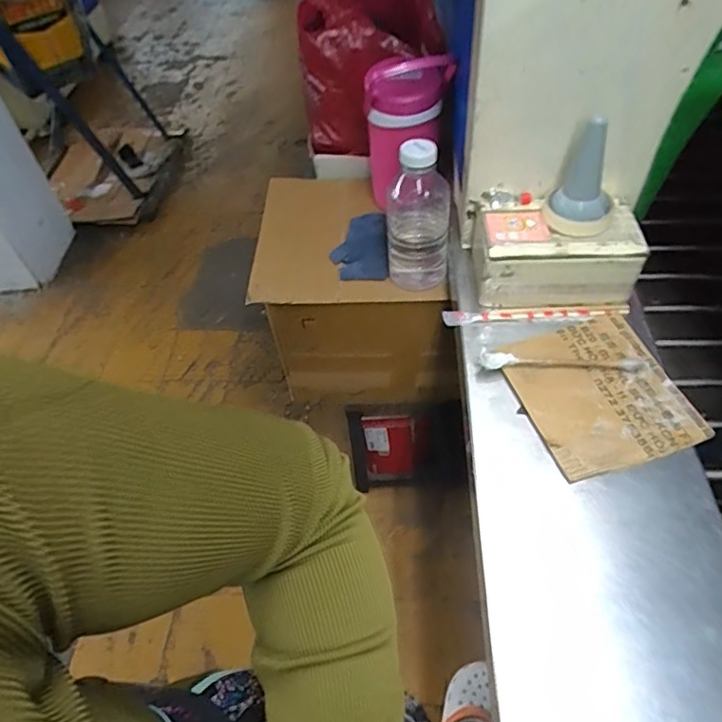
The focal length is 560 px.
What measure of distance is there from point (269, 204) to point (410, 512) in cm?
83.0

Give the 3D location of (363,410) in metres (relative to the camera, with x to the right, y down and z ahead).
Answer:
(0.005, 0.106, 1.190)

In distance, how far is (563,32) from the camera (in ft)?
1.99

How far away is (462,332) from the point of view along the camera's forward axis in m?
0.75

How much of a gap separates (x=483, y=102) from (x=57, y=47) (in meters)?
2.12

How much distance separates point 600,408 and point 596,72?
1.262ft

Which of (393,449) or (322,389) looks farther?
(393,449)

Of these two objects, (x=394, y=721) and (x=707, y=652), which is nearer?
(x=394, y=721)

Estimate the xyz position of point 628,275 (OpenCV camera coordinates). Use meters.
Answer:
(0.340, -0.109, 0.710)

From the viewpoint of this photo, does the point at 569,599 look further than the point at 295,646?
Yes

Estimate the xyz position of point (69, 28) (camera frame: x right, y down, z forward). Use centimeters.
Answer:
(-102.2, -116.9, 196.2)

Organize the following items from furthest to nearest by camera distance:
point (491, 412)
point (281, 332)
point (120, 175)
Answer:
point (120, 175) > point (281, 332) > point (491, 412)

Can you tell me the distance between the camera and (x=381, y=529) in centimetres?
141.8

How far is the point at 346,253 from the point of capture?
969mm

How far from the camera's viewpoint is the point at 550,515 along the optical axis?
57.4 cm

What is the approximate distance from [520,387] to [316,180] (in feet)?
2.16

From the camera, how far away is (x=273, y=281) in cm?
93.6

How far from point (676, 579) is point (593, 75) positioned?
1.797ft

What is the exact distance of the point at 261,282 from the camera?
930 millimetres

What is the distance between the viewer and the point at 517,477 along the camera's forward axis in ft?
1.97

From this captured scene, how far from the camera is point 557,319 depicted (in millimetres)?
738

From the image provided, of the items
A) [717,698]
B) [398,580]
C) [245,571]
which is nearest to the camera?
[245,571]

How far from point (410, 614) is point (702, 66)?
113.4 cm
